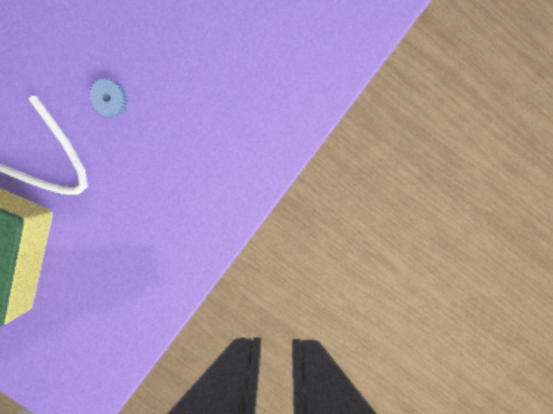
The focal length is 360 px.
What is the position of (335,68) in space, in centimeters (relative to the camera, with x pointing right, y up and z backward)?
(4.3, 9.9, -27.0)

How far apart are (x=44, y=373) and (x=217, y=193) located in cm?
26.2

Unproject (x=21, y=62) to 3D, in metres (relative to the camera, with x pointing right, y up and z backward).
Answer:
(-0.199, 0.111, -0.299)

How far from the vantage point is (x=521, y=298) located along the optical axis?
3.748 feet

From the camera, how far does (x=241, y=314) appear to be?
128.0 centimetres

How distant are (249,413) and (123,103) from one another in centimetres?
26.9

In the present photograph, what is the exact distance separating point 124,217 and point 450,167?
1034 mm

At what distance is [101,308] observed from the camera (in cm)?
33.3

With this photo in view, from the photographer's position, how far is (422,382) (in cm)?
124.1

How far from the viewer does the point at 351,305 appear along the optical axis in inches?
48.07

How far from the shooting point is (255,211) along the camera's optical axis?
0.297 meters

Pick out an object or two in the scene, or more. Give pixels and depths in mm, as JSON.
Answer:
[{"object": "gear", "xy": [102, 96], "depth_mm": 288}]

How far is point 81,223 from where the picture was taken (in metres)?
0.319

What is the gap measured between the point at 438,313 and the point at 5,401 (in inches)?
70.31

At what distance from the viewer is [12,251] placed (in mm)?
289
